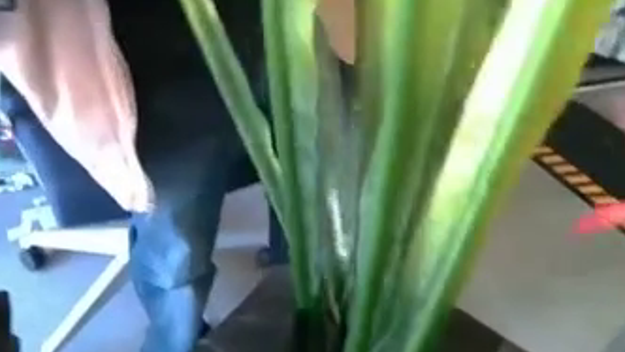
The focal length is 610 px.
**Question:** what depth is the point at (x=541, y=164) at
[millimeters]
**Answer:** 2359 millimeters

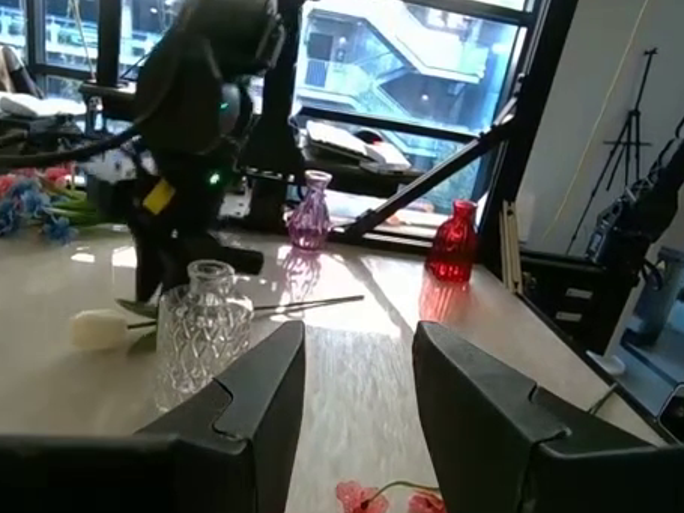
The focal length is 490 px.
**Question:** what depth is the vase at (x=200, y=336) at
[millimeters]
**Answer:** 318 millimeters

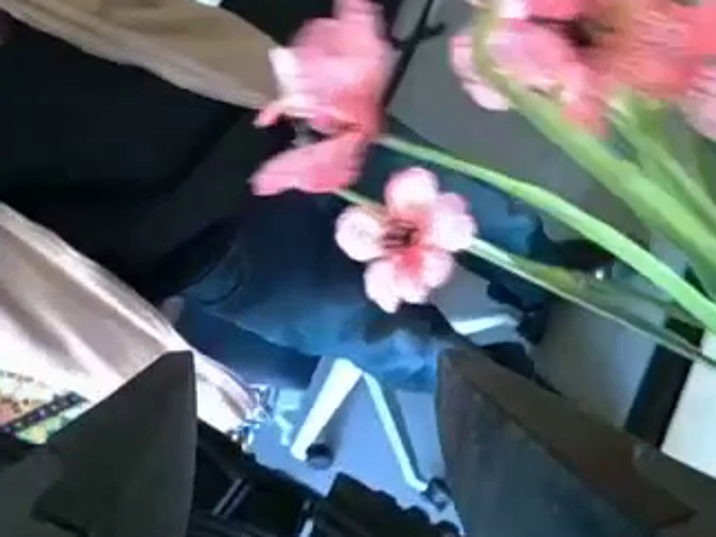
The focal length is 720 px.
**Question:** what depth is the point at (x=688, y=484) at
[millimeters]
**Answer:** 70 millimeters

